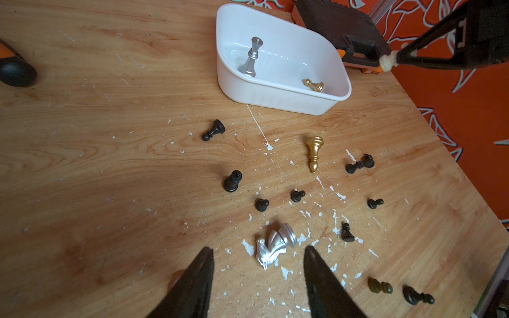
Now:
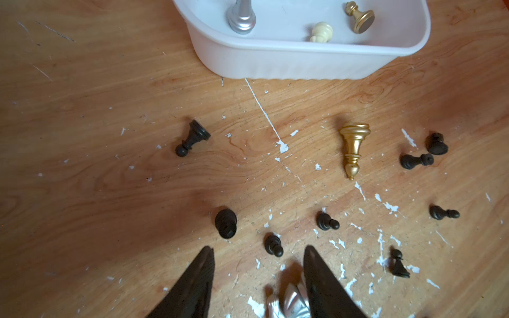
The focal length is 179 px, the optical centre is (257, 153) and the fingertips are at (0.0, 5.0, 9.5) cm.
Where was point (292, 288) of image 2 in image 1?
[274, 231]
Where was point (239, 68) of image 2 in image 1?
[245, 95]
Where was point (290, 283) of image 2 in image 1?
[273, 229]
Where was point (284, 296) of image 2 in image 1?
[268, 236]
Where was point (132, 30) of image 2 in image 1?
[181, 68]
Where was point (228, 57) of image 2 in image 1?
[242, 86]
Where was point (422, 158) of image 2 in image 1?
[357, 163]
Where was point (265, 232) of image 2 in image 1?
[256, 197]
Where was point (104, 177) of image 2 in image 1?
[154, 145]
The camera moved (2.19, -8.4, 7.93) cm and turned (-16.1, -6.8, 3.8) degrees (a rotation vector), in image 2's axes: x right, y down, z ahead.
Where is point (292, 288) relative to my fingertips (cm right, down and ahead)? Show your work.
Same point in image 1: (274, 231)
Lens distortion: small
Without the rotation = (274, 231) rotated by (16.1, 6.8, -3.8) degrees = (297, 175)
Shift in y = 175 − 288 = -113 px
Pixels from centre = 175 − 153 = 22 px
Depth = (focal length × move down − pixels from centre × move ahead) / shift = (179 × (-8.4) − 22 × 7.93) / (-113) = (-1503.6 − 174.46) / (-113) = -1678.06 / (-113) = 14.9 cm
Right of the camera ≈ 2.9 cm
Down from the camera ≈ 10.6 cm
From the fingertips = (right, down, depth) − fingertips = (2.9, 10.6, 14.9) − (0.0, 5.0, 9.5) = (2.9, 5.6, 5.4) cm
Between the fingers? no
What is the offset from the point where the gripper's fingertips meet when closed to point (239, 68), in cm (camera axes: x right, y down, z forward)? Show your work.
Same point in image 1: (245, 95)
Lens distortion: small, but non-square pixels can throw off triangulation
Depth ≈ 16.3 cm
Right of the camera ≈ -1.7 cm
Down from the camera ≈ -7.3 cm
From the fingertips = (right, down, depth) − fingertips = (-1.7, -7.3, 16.3) − (0.0, 5.0, 9.5) = (-1.7, -12.3, 6.8) cm
Between the fingers? no
